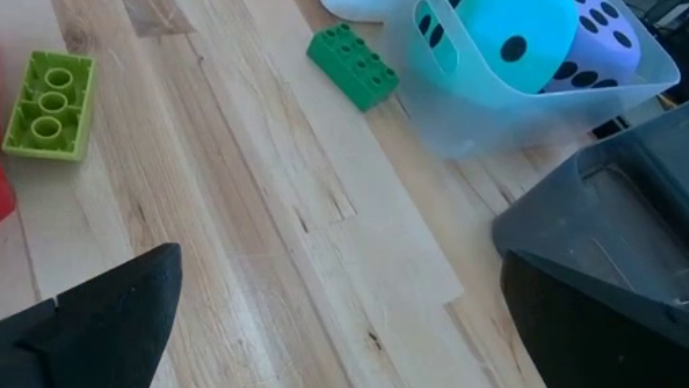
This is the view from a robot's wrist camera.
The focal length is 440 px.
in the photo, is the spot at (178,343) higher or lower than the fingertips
lower

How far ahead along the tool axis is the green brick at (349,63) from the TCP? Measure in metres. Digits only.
0.23

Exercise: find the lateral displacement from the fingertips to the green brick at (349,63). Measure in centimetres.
right 2

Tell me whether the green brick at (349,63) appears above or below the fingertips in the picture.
above

